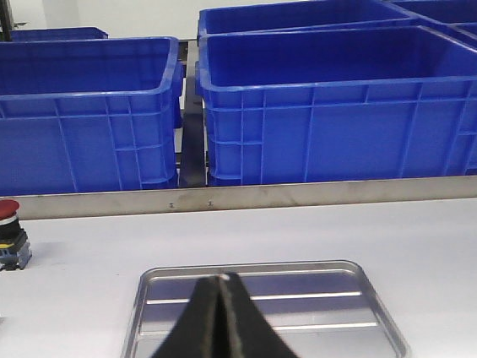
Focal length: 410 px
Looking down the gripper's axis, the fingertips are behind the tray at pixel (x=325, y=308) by 23.7cm.
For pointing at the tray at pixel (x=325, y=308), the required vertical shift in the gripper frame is down.
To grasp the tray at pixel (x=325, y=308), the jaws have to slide right.
